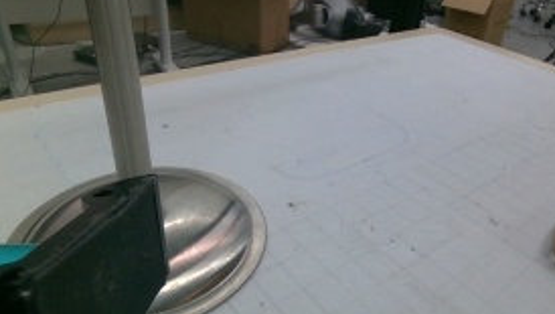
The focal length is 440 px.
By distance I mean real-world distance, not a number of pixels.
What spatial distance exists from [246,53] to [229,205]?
215.6 cm

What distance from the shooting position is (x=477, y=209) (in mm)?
315

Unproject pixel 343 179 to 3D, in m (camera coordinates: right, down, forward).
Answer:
(0.053, 0.018, 0.345)

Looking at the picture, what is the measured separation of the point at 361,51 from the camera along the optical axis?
0.61m

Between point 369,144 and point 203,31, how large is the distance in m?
2.24

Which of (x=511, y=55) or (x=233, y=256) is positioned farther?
(x=511, y=55)

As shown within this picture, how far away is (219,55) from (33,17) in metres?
0.84

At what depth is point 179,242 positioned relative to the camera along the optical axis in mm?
272

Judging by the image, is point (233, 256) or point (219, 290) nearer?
point (219, 290)

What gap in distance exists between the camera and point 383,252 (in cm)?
27.4

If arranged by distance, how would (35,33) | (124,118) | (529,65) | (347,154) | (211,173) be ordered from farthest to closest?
1. (35,33)
2. (529,65)
3. (347,154)
4. (211,173)
5. (124,118)

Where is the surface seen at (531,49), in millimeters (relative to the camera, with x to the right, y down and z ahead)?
(1761, -747, 2869)

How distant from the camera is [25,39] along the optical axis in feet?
7.12

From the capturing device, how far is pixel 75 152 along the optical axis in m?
0.37

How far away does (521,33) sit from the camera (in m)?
3.20

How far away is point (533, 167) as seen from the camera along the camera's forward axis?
14.58 inches

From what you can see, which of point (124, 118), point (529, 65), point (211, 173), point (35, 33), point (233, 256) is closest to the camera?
point (124, 118)

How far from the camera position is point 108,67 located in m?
0.22

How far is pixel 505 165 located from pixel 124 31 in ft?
1.05

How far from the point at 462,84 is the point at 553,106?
0.11m

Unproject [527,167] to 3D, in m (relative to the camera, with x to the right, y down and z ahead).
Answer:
(0.225, 0.009, 0.370)

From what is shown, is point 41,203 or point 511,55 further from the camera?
point 511,55

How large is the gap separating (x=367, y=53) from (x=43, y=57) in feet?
6.47
